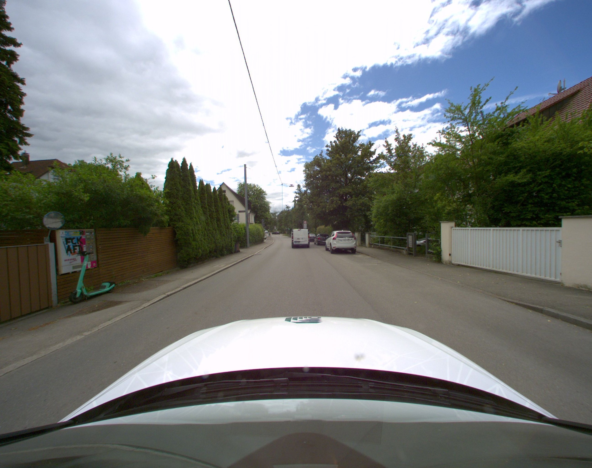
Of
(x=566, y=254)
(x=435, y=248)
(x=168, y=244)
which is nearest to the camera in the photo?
(x=566, y=254)

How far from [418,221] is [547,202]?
5.40 meters

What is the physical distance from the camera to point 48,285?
15.9ft

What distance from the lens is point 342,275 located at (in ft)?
26.2

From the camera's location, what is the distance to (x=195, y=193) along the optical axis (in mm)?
11824

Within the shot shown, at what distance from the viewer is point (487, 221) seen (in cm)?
1124

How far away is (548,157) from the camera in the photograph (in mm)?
9537

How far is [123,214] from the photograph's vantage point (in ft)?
22.3

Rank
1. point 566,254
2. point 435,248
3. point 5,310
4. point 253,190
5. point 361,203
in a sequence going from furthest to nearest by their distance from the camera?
1. point 253,190
2. point 361,203
3. point 435,248
4. point 566,254
5. point 5,310

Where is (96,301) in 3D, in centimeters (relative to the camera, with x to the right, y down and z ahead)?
(-489, 163, 530)

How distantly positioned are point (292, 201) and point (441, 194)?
41784 millimetres

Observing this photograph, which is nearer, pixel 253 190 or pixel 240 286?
pixel 240 286

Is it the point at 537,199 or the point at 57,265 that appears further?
the point at 537,199

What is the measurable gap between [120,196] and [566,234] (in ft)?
37.6

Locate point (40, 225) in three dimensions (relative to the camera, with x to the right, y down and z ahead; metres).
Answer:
(-6.55, -0.18, 5.60)

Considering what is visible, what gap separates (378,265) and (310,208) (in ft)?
61.7

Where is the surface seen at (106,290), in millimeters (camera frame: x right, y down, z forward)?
(-5138, 1499, 5878)

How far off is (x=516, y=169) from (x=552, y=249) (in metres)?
6.19

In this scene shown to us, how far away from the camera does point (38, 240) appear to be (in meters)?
5.03

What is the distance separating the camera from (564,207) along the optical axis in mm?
9593

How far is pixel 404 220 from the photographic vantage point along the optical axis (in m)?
13.6

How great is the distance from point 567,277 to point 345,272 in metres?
5.66
